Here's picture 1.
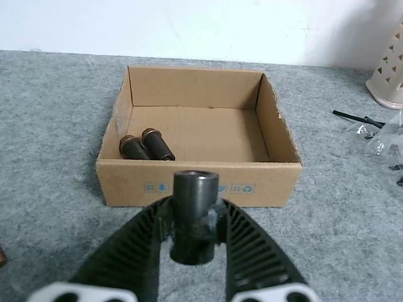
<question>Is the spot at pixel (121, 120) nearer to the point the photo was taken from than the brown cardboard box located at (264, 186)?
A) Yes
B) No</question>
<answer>B)</answer>
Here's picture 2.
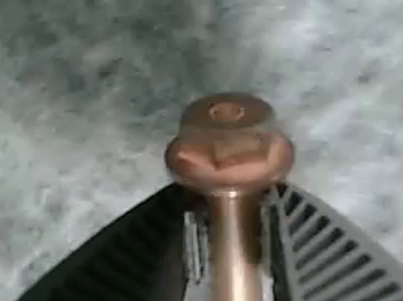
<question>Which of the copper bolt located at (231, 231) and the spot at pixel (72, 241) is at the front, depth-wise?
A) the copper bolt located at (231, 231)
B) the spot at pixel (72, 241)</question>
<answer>A)</answer>
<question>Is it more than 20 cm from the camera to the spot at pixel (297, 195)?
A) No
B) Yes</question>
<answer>A)</answer>
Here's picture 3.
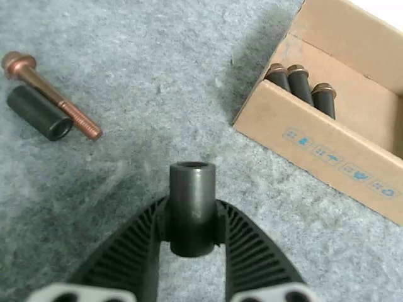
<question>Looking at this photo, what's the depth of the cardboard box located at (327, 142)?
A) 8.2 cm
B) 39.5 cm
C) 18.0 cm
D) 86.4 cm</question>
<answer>C)</answer>
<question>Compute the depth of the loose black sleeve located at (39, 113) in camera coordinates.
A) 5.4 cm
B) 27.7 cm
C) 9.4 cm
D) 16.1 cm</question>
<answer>D)</answer>
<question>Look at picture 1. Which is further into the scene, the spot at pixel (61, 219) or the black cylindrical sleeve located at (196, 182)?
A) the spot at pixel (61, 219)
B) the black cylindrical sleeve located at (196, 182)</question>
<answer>A)</answer>
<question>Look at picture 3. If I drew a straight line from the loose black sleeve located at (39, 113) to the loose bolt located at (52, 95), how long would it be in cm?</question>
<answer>1.6 cm</answer>
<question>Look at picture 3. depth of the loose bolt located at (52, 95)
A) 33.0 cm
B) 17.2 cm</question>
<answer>B)</answer>
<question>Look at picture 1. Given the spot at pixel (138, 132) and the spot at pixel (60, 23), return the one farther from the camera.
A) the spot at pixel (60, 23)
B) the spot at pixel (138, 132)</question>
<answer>A)</answer>
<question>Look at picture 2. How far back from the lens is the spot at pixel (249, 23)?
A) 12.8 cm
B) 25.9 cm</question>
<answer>A)</answer>
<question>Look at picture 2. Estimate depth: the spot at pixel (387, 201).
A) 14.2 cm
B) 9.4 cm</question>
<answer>A)</answer>
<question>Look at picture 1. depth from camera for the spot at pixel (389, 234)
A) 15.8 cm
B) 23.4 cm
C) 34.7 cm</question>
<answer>B)</answer>
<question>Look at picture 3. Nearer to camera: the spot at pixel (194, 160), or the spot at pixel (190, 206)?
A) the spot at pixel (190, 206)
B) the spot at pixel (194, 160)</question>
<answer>A)</answer>
